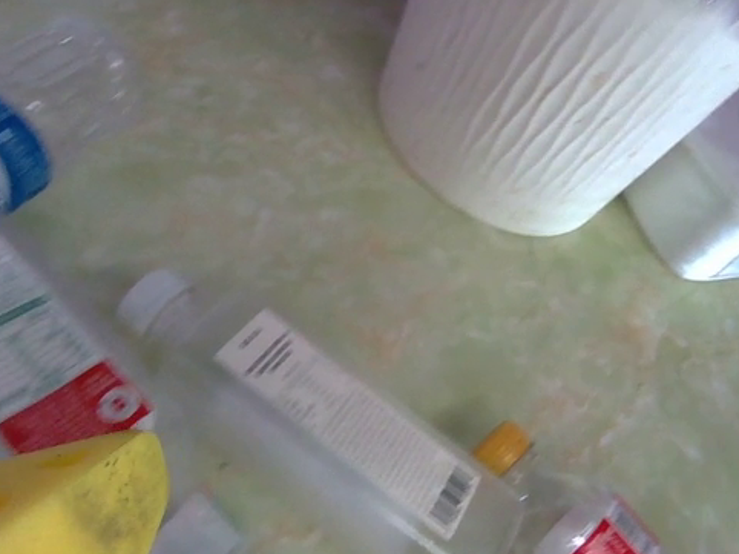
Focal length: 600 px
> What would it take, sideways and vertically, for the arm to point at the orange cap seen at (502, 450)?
Aiming the tool tip at the orange cap seen at (502, 450) without moving forward requires 2.0 cm to the right and 17.1 cm down.
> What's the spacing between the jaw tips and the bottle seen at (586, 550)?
The separation between the fingertips and the bottle seen at (586, 550) measures 22.2 cm.
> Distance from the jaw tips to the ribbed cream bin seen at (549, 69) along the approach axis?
The along-axis distance from the fingertips to the ribbed cream bin seen at (549, 69) works out to 29.0 cm.
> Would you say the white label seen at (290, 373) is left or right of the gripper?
The side of the gripper that the white label seen at (290, 373) is on is the left.
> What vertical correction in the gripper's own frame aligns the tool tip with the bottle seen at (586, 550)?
The up/down move of the end effector in its own frame that lines it up with the bottle seen at (586, 550) is 18.8 cm down.
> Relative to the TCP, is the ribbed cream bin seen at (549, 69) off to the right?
Yes.
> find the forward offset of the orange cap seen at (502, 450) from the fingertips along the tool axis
Looking down the gripper's axis, the fingertips are behind the orange cap seen at (502, 450) by 14.7 cm.
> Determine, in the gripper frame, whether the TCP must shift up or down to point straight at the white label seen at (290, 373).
To aim directly at the white label seen at (290, 373), the end effector must shift, in its own frame, down.
